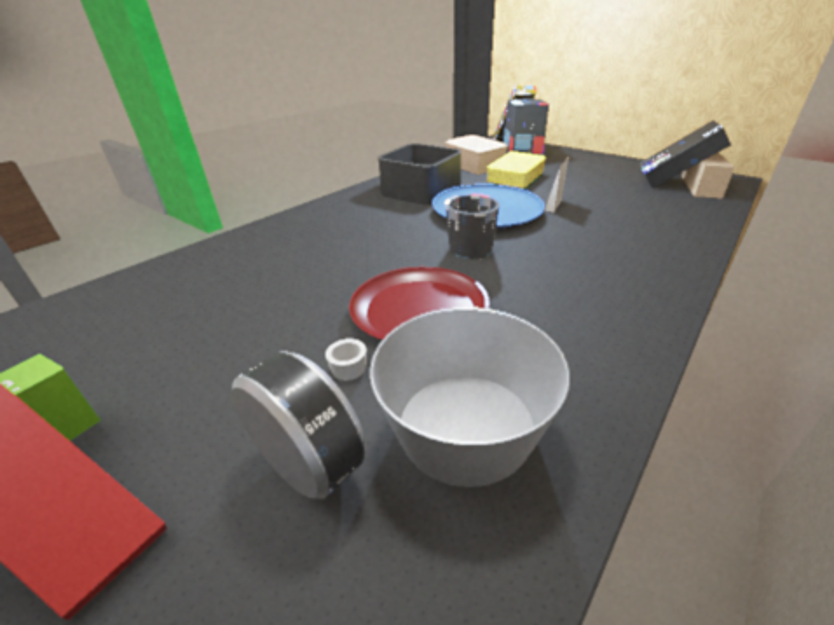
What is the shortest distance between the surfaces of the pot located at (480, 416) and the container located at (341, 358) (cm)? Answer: 4.5
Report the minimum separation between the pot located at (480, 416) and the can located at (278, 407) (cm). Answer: 1.5
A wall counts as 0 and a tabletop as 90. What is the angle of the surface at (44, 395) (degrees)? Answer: 0
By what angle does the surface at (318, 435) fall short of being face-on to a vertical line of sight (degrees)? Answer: 56
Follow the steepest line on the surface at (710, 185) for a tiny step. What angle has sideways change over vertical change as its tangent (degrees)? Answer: 0
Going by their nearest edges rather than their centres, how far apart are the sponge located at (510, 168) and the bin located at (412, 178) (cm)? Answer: 4.4
